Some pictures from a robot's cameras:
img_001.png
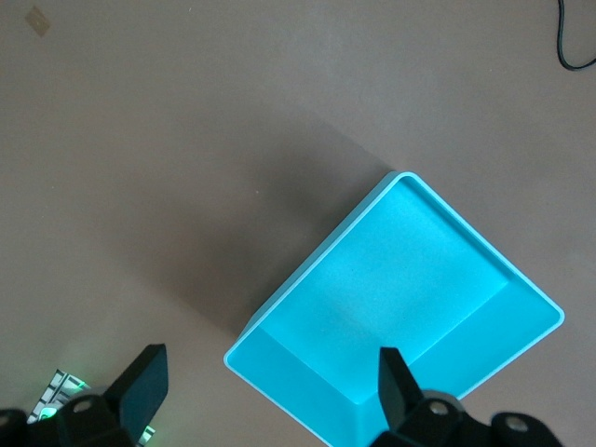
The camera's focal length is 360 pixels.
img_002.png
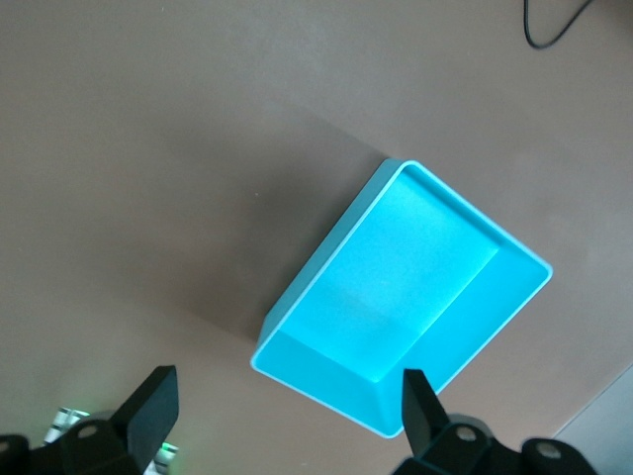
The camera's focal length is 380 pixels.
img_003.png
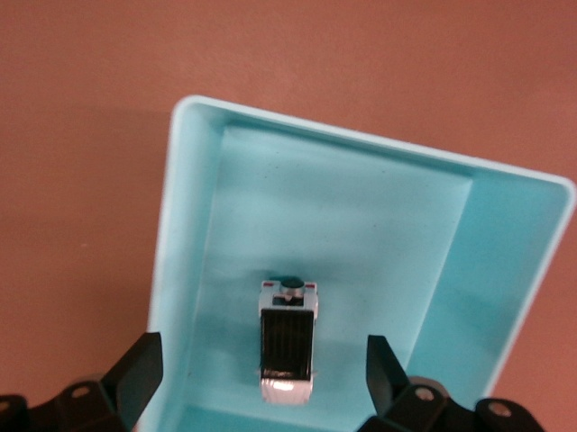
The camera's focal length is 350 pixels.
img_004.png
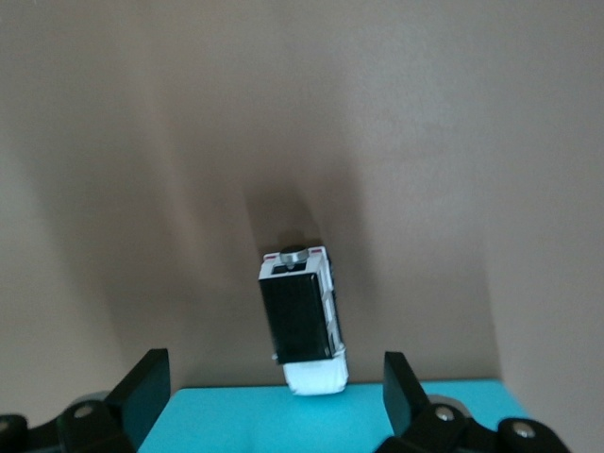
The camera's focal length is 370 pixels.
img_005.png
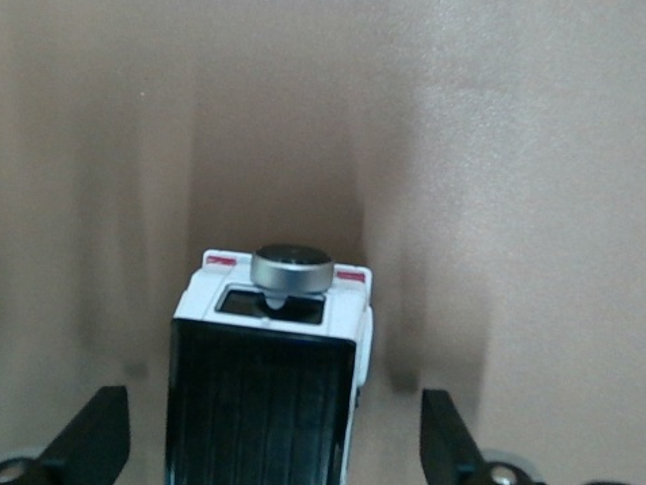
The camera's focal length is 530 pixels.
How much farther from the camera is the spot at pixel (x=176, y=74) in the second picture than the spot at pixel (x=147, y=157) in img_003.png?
15.7 cm
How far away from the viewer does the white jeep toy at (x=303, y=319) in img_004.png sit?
26.3 cm
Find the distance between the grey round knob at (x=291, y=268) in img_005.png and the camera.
12.7 cm
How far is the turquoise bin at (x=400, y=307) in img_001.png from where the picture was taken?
50.3 cm
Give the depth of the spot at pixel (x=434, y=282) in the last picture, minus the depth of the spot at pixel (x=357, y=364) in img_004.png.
-15.6 cm
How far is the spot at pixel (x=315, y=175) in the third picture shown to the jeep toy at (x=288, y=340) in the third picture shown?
13.8 cm
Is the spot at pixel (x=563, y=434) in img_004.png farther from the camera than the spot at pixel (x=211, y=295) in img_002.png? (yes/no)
no
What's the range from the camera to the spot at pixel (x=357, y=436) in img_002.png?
66.5 cm
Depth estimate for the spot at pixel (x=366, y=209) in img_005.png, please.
16.1 cm
